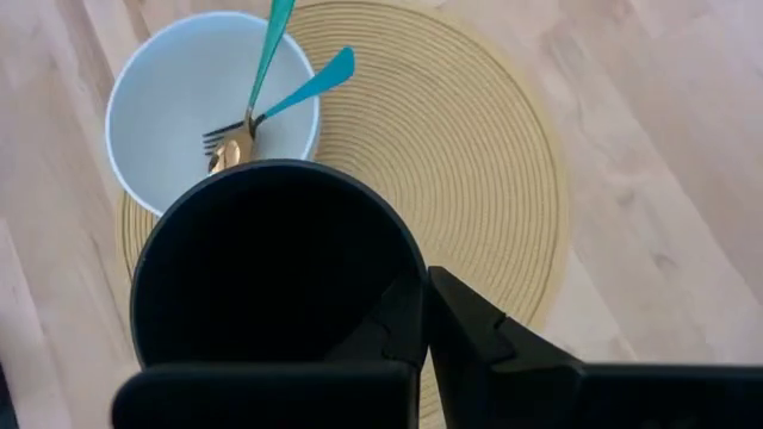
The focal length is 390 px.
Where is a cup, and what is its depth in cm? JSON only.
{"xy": [279, 249], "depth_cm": 15.3}
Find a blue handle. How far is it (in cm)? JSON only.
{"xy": [337, 72], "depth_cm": 22.8}
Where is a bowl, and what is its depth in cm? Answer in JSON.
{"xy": [181, 89], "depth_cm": 29.3}
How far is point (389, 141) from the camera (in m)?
0.313
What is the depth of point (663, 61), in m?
0.300
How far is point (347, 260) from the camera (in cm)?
15.6
